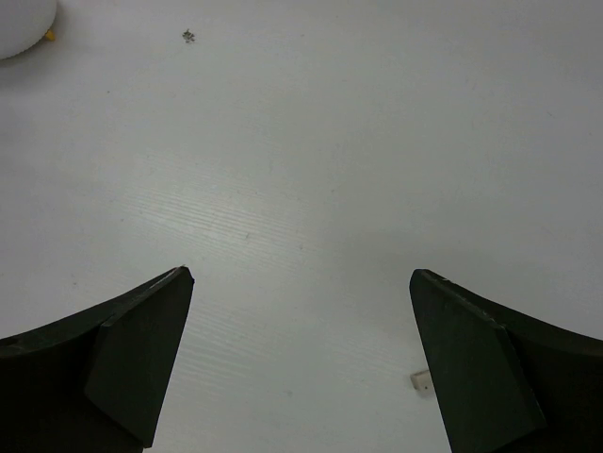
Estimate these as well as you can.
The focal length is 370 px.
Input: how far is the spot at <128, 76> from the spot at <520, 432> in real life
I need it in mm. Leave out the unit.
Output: 483
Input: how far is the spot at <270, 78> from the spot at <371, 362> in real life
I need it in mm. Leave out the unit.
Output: 323
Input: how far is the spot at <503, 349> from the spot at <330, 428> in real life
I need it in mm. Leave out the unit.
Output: 268
